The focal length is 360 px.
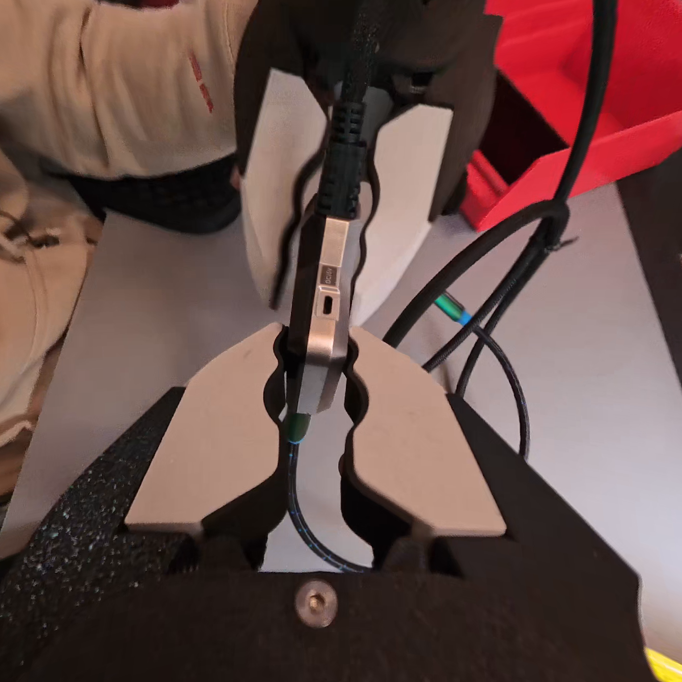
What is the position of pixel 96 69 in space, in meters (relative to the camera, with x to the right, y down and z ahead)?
(-0.187, -0.205, 0.268)

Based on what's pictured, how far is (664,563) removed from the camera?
289mm

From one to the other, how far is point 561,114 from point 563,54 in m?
0.09

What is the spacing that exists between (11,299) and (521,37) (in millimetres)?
597

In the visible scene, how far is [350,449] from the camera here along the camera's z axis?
7.7 centimetres

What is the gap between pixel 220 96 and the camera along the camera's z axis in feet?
0.85

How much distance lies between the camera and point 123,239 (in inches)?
13.74

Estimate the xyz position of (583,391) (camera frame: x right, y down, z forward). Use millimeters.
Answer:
(216, 47, 338)

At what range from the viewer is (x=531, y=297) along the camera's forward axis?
37.2 cm

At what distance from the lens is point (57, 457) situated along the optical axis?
0.27m

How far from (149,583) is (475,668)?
0.151ft

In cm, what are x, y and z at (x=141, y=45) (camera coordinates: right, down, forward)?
(-14.6, -21.3, 25.8)

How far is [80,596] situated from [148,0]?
0.90 meters

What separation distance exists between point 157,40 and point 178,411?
0.30 metres

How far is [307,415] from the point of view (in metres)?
0.13

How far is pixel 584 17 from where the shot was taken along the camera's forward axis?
461mm

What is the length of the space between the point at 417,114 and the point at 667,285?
396 mm

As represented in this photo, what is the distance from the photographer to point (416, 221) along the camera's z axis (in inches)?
5.85
